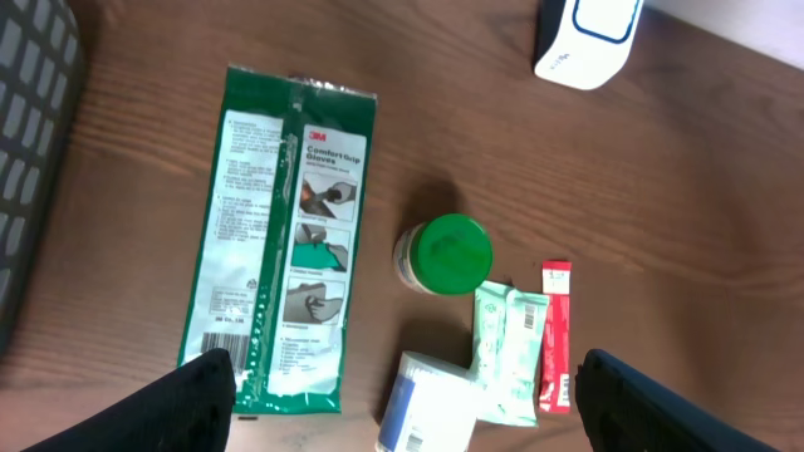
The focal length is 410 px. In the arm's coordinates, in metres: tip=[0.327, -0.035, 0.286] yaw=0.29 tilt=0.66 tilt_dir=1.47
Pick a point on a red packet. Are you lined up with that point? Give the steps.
Red packet: at (554, 397)
Where the gripper would land if lowered straight down: (311, 309)
Offset right in the picture ≈ 0.250 m
Offset up in the picture ≈ -0.090 m
Picture right, in the arm's axes = (cos(yaw), sin(yaw)) = (cos(0.29), sin(0.29)) = (0.958, 0.286)
Picture up, in the arm's axes = (-sin(yaw), cos(yaw)) = (-0.286, 0.958)
Move = offset right · picture right + offset up · picture up = 0.250 · (0.958, 0.286) + (-0.090) · (-0.286, 0.958) = (0.265, -0.015) m
New position = tip + move = (0.327, -0.035) + (0.265, -0.015) = (0.592, -0.050) m
Length of the move = √(0.265² + (-0.015)²) = 0.265 m
Lined up (within 0.02 m)? 0.265 ≥ 0.02, so no
